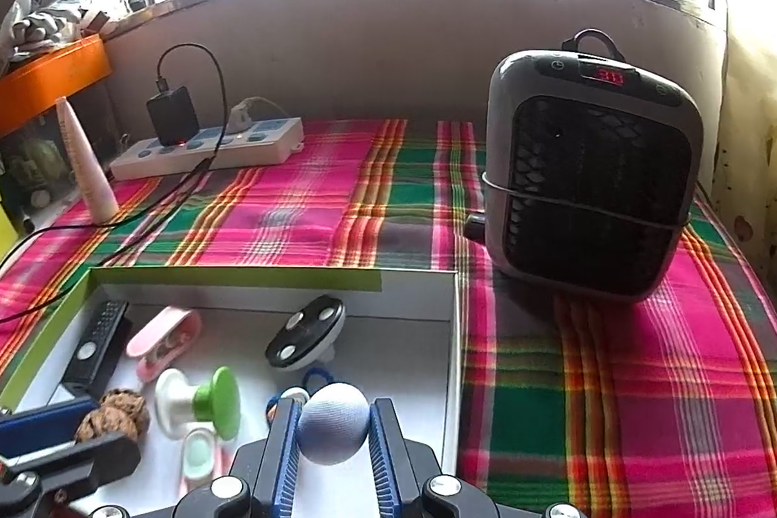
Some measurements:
[request] Should a centred tool travel away from or towards the right side of the frame to grab the grey space heater at <589, 169>?
[reply] Towards
[request] To shift a digital zoom from framing the pale blue-grey ball at <333, 432> to framing the grey space heater at <589, 169>, which horizontal direction must the view pan in the image, right or left?
[reply] Right
